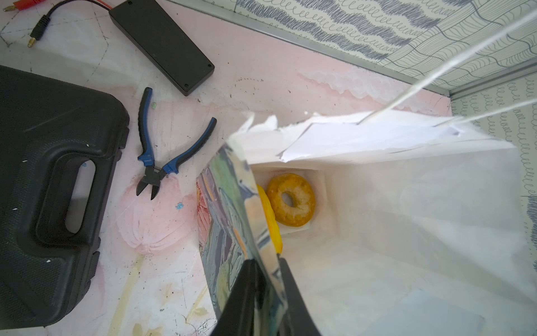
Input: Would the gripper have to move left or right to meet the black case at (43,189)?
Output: Left
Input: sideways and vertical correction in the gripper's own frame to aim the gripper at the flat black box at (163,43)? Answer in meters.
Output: Left 0.155 m; up 0.112 m
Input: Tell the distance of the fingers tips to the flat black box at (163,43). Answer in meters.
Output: 0.334 m
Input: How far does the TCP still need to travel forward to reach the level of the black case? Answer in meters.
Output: 0.098 m
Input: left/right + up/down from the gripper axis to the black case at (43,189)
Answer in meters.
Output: Left 0.225 m; down 0.020 m
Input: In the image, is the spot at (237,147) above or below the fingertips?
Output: Above
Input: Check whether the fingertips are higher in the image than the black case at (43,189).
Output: No
